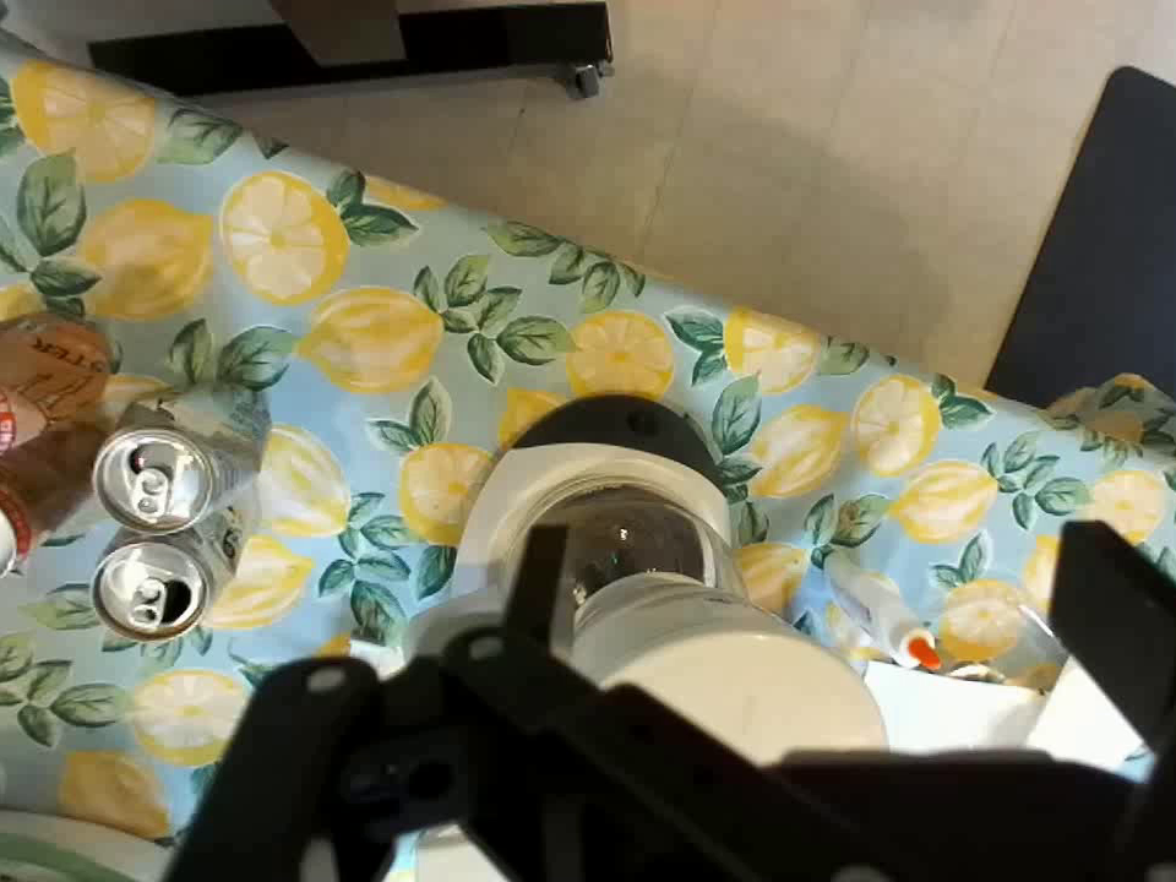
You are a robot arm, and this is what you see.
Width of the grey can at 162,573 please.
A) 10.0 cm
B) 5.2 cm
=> B
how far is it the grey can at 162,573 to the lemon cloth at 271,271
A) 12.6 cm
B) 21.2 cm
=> B
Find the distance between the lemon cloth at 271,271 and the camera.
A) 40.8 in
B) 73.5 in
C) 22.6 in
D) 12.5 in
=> C
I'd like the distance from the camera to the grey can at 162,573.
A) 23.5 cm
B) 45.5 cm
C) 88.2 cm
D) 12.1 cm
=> B
